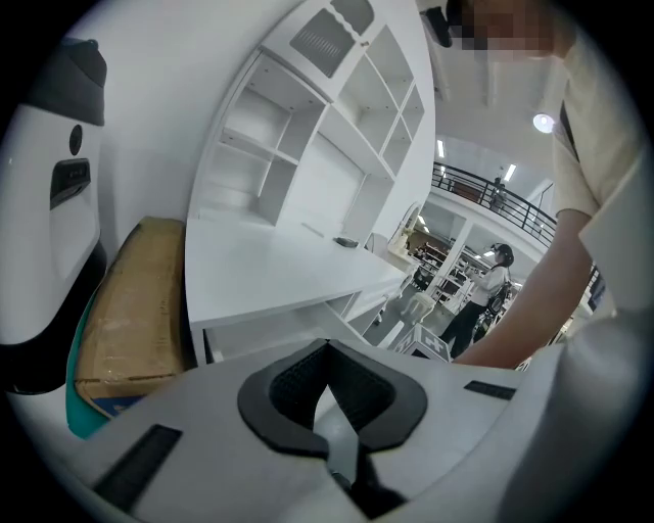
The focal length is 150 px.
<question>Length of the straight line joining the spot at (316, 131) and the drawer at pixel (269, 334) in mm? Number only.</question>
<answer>662</answer>
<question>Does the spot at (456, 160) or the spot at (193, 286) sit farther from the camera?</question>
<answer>spot at (456, 160)</answer>
